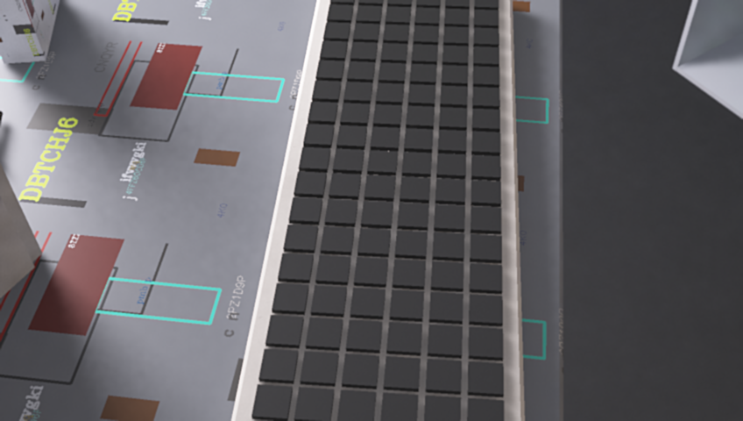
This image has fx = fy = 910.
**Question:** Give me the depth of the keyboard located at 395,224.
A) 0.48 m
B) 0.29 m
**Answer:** A) 0.48 m

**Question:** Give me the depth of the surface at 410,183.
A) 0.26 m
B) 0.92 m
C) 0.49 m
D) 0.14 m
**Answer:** C) 0.49 m

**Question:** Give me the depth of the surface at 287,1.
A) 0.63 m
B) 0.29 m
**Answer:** A) 0.63 m

